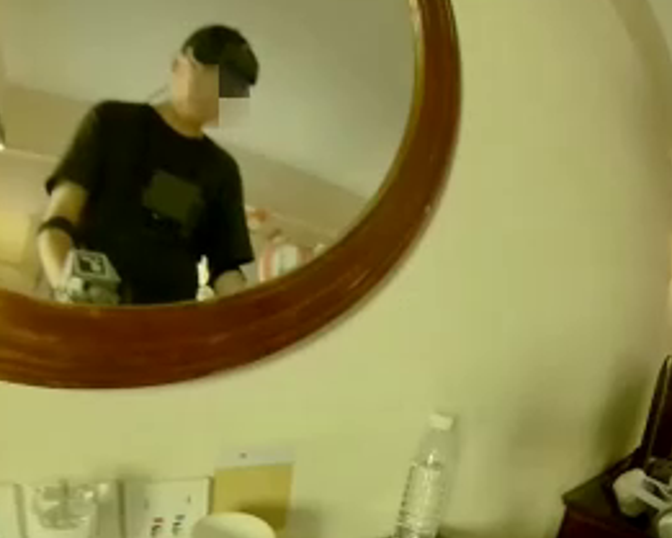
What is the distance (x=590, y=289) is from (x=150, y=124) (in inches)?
41.51

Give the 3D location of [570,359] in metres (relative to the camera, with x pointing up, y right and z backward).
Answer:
(-0.205, 0.603, -0.882)

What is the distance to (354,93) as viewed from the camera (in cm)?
47.9

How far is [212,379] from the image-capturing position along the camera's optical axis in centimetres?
37.8

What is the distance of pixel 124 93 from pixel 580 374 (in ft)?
3.748

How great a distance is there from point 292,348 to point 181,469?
0.583 ft

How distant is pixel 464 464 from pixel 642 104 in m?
1.530

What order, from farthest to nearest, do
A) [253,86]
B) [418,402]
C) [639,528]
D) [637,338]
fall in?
[637,338] → [639,528] → [418,402] → [253,86]

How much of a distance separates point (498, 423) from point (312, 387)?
45.1 centimetres

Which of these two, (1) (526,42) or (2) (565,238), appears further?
(2) (565,238)

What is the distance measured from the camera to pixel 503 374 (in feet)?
2.241

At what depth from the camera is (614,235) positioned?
105.2cm

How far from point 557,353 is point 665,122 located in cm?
154.4

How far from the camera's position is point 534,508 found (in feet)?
2.709

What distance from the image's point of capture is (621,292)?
1.122m

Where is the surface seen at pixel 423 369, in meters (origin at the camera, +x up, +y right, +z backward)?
(-0.145, 0.130, -0.552)

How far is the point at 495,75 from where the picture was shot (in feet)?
2.177

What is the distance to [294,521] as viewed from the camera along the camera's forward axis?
419 millimetres

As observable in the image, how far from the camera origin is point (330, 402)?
45.7cm

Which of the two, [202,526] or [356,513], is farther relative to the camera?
[356,513]

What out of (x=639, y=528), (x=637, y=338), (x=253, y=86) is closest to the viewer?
(x=253, y=86)

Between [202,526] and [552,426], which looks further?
[552,426]

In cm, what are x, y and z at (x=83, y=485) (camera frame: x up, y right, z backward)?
(-18.5, -24.2, -29.3)
